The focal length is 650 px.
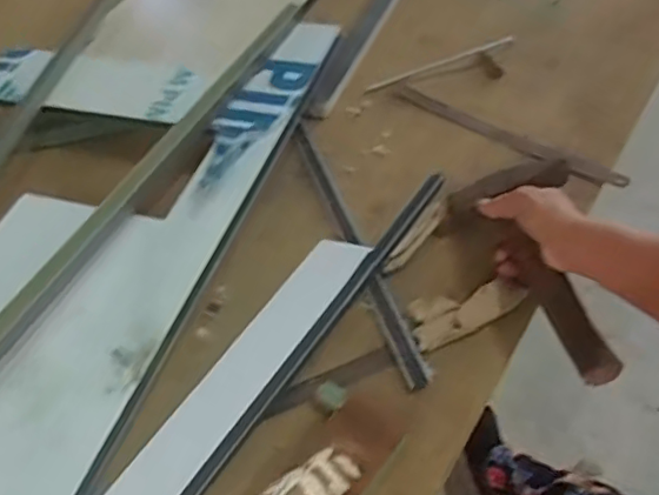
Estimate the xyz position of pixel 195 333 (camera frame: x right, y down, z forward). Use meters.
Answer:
(-0.121, 0.079, 0.609)

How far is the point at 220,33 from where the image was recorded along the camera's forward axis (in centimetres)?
105.6

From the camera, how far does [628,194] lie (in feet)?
4.780

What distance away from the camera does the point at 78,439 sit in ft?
1.725

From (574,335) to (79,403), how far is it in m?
0.406

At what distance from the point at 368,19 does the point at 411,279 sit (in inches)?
31.04

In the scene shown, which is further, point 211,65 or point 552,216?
point 211,65

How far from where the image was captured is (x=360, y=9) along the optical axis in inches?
49.08

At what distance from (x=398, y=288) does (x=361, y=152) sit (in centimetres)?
21.3

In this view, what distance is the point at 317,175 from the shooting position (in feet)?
2.416

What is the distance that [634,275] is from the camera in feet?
1.581

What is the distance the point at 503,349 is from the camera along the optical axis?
56.8 cm

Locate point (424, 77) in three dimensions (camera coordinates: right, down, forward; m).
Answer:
(0.124, -0.220, 0.837)

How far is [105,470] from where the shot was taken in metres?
0.518

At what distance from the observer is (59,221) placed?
2.276ft

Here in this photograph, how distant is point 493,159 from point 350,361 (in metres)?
0.313

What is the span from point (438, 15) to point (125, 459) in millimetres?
796

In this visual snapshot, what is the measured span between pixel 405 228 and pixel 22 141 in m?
0.504

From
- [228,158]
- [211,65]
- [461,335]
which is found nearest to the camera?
[461,335]

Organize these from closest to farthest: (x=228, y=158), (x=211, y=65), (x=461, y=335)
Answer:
(x=461, y=335)
(x=228, y=158)
(x=211, y=65)

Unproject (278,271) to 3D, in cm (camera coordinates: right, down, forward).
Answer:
(-4.9, 2.3, 64.6)

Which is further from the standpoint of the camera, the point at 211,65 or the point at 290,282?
the point at 211,65

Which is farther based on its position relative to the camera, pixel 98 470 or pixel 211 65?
pixel 211 65
